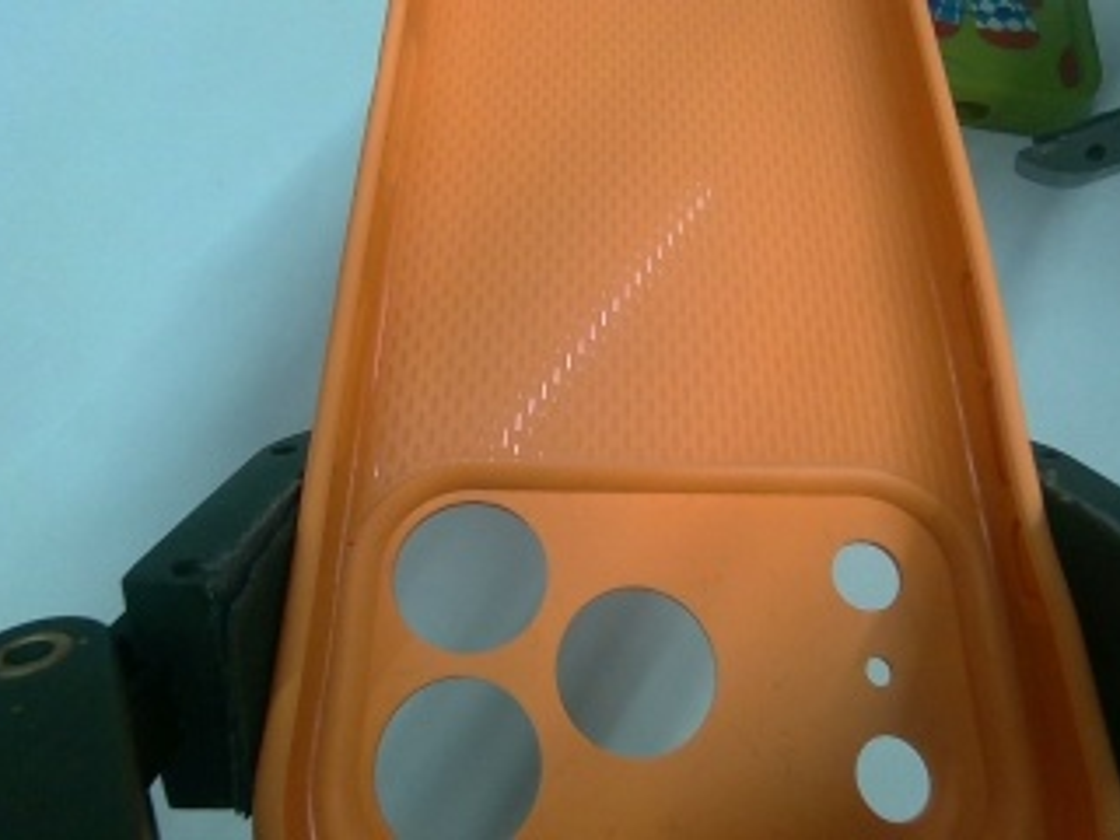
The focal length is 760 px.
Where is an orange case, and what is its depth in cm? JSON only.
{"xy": [670, 351], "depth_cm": 8.8}
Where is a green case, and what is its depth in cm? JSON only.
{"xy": [1020, 50], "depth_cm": 20.4}
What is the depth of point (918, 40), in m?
0.105
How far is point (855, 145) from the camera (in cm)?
10.1
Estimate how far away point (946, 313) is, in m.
0.091
